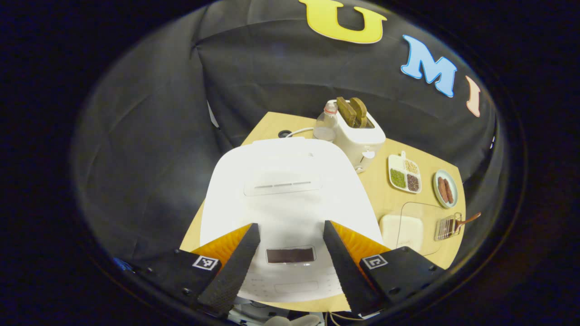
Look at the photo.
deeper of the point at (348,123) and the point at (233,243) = point at (348,123)
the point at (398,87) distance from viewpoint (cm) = 42.7
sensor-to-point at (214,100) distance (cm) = 68.8
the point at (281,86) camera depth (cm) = 57.8
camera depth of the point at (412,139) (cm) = 62.9
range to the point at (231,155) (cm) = 27.8
